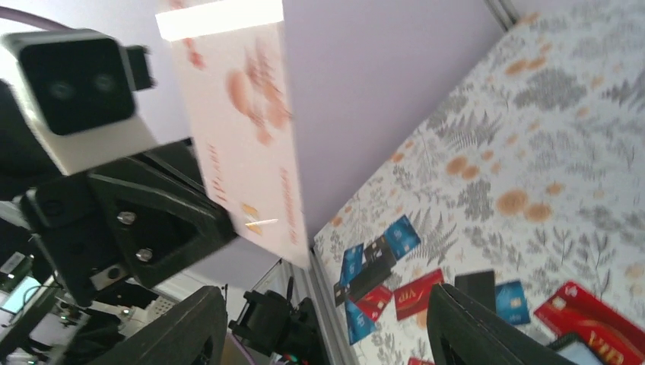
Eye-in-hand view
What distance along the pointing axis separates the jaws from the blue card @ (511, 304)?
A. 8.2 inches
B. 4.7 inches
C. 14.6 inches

A. 8.2 inches

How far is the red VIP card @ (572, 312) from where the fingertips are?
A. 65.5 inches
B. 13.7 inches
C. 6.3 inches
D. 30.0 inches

B. 13.7 inches

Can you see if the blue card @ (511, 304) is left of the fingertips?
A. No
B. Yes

A. No

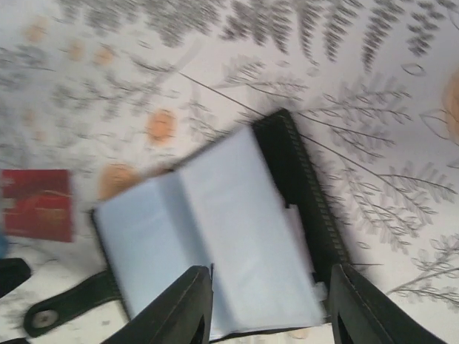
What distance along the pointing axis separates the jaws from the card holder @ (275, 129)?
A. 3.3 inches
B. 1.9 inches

A. 3.3 inches

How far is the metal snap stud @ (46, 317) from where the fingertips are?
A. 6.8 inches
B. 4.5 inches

A. 6.8 inches

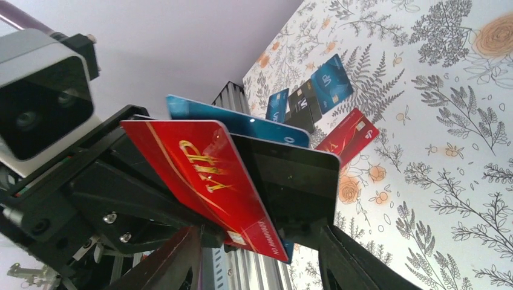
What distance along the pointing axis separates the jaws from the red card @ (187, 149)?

0.6 inches.

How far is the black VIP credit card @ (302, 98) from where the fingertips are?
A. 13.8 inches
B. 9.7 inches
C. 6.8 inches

A. 13.8 inches

